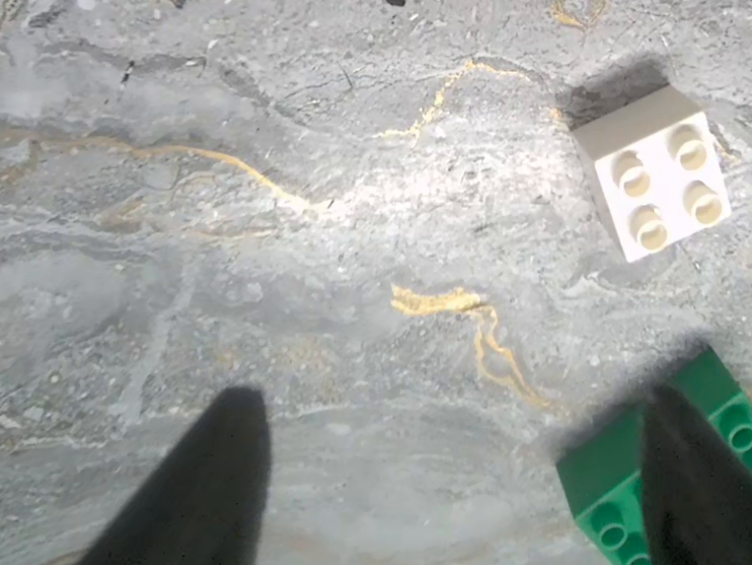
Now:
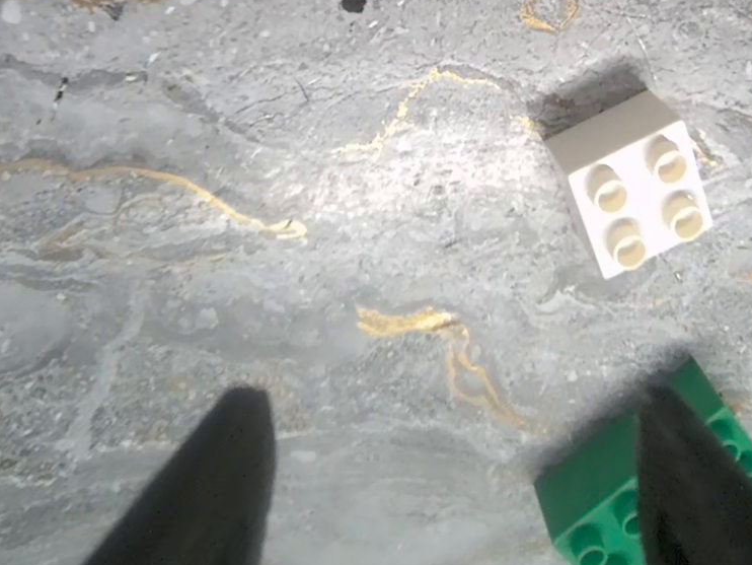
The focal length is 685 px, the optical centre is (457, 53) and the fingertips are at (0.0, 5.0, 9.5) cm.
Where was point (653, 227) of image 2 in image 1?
[674, 213]
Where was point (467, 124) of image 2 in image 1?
[499, 113]
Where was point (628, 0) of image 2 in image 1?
out of view
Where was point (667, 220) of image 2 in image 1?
[688, 207]
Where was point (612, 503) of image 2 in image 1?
[631, 485]
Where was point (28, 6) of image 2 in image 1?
out of view
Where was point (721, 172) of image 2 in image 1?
[739, 166]
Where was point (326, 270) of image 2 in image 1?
[365, 249]
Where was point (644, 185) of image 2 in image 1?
[666, 173]
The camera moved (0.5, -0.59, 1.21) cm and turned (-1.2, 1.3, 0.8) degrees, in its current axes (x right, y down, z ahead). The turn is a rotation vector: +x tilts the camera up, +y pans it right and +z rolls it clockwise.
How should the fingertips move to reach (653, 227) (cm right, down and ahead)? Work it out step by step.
Match in image 1: (674, 213)
Lens distortion: small
Corrected for the turn = (674, 213) rotated by (1.2, -1.3, -0.8) degrees = (658, 194)
Disparity in y = 194 - 227 = -33 px
Pixels from centre = 194 - 53 = 141 px
Depth = (focal length * move down - pixels from centre * move ahead) / disparity = (685 * (-0.59) - 141 * 1.21) / (-33) = (-404.15 - 170.61) / (-33) = -574.76 / (-33) = 17.4 cm
Right of the camera ~ 5.0 cm
Down from the camera ~ 4.1 cm
Offset = (right, down, depth) - fingertips = (5.0, 4.1, 17.4) - (0.0, 5.0, 9.5) = (5.0, -0.9, 7.9) cm
Between the fingers? no
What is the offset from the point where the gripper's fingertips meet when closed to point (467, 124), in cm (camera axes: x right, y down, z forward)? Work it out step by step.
Match in image 1: (499, 113)
Lens distortion: small
Corrected for the turn = (499, 113) rotated by (1.2, -1.3, -0.8) degrees = (484, 98)
Disparity in y = 98 - 124 = -26 px
Pixels from centre = 98 - 53 = 45 px
Depth = (focal length * move down - pixels from centre * move ahead) / disparity = (685 * (-0.59) - 45 * 1.21) / (-26) = (-404.15 - 54.45) / (-26) = -458.6 / (-26) = 17.6 cm
Right of the camera = (x - centre x) * depth / focal length = (467 - 457) * 17.6 / 685 = 0.3 cm
Down from the camera = (y - centre y) * depth / focal length = (124 - 53) * 17.6 / 685 = 1.8 cm
Offset = (right, down, depth) - fingertips = (0.3, 1.8, 17.6) - (0.0, 5.0, 9.5) = (0.3, -3.2, 8.1) cm
Between the fingers? no
